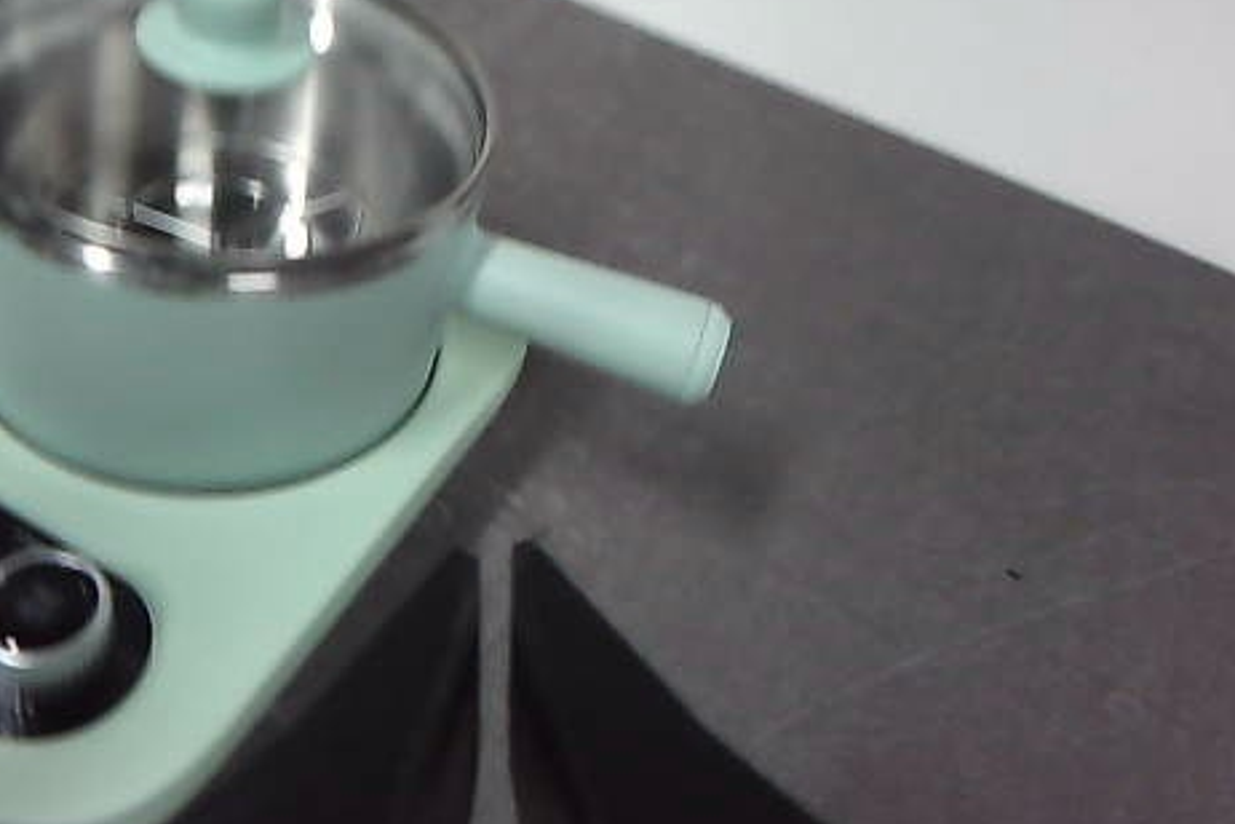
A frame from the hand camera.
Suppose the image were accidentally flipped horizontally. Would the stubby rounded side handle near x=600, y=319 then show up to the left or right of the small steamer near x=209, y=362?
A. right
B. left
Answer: B
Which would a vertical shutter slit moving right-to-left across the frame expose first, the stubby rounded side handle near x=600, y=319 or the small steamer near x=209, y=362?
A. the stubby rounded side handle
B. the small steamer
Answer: A
